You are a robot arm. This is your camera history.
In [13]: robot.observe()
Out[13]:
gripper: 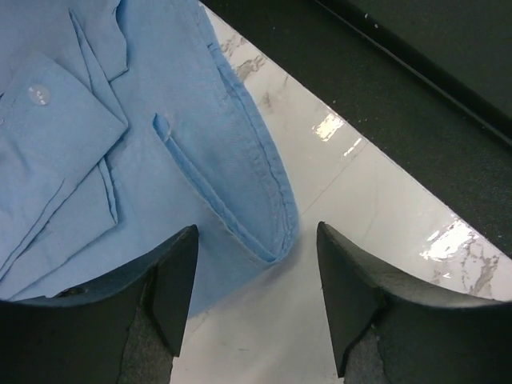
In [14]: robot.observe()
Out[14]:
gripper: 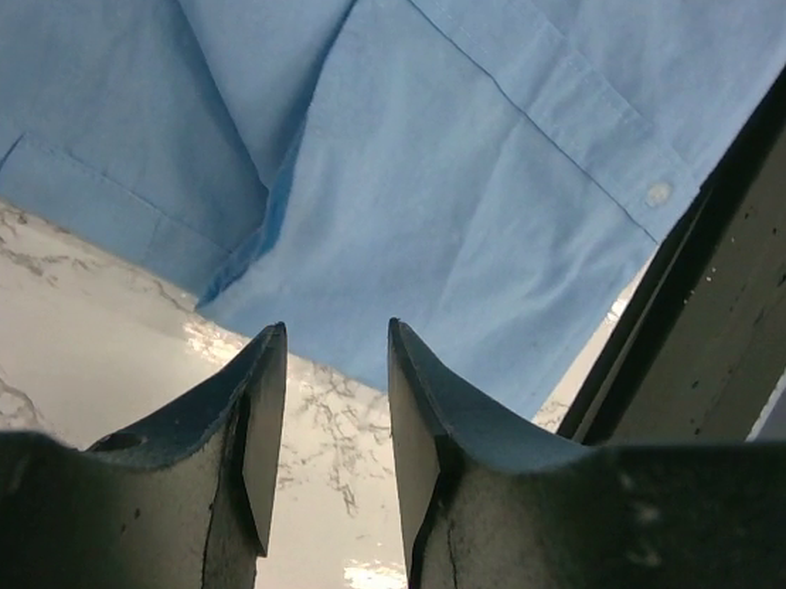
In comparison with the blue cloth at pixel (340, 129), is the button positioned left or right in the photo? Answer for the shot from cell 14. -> right
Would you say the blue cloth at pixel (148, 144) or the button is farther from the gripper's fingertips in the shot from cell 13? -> the button
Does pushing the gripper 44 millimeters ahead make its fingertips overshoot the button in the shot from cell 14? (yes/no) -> no
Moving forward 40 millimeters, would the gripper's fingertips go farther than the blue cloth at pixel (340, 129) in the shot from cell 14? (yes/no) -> no
